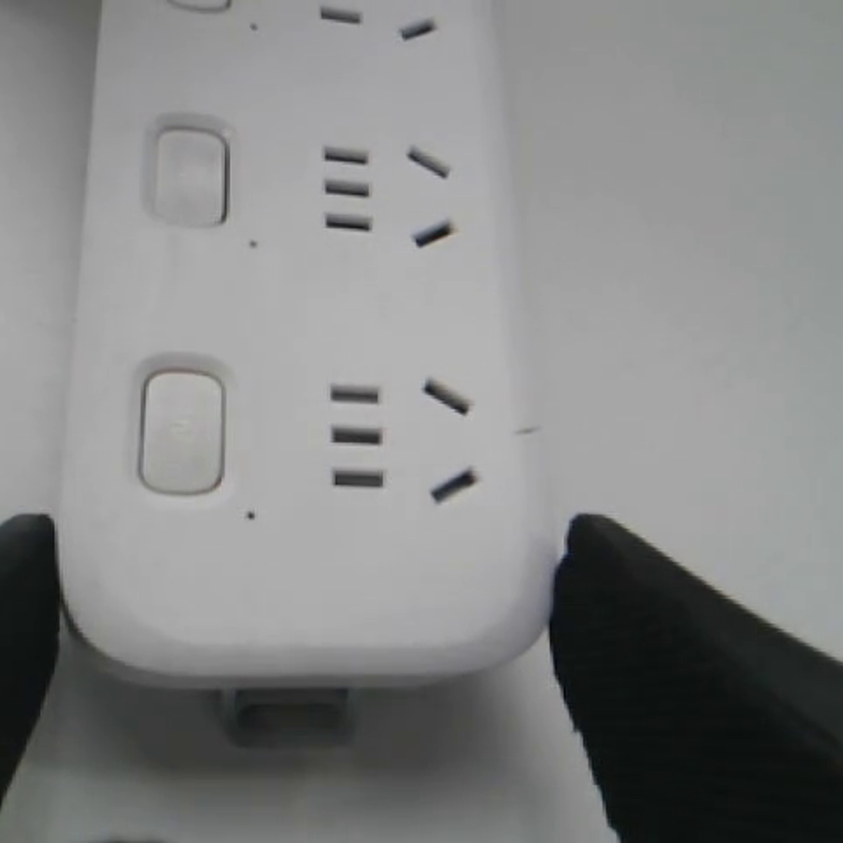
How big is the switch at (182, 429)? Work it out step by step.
Actual size ~ 1.6 cm
Edge pixels: (182, 371), (182, 494)
Size in pixels = 494 - 371 = 123 px
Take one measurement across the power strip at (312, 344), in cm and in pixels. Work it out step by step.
Actual size ~ 5.9 cm
Edge pixels: (76, 344), (520, 344)
Size in pixels = 520 - 76 = 444 px
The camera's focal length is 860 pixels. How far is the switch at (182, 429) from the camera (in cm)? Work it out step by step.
Distance = focal length * actual size / size in pixels = 860 * 1.6 / 123 = 11.2 cm
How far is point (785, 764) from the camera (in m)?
0.069
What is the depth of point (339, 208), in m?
0.121
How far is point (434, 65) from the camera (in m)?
0.132
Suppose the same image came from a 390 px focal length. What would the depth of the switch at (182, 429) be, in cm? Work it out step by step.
Distance = focal length * actual size / size in pixels = 390 * 1.6 / 123 = 5.1 cm
